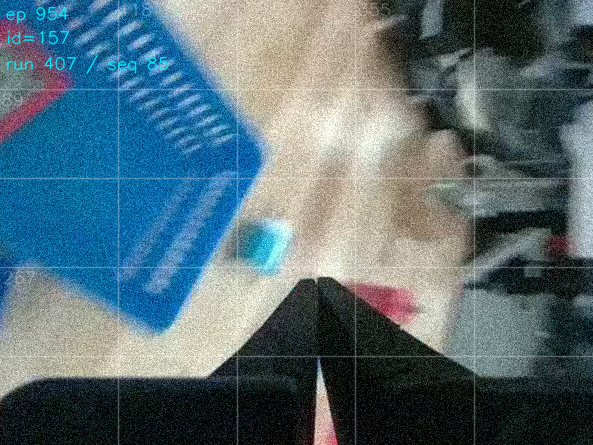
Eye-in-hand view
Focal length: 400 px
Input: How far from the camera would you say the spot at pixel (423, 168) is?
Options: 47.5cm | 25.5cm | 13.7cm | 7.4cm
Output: 47.5cm
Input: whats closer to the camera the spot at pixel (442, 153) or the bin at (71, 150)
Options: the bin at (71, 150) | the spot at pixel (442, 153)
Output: the bin at (71, 150)
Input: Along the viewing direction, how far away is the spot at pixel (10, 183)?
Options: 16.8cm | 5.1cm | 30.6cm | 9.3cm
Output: 16.8cm
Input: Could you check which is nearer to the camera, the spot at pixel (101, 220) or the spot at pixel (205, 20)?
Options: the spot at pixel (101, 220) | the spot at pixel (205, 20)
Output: the spot at pixel (101, 220)
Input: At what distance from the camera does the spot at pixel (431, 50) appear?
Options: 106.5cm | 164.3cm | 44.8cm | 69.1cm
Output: 44.8cm
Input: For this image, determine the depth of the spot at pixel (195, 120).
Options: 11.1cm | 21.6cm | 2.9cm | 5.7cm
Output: 21.6cm
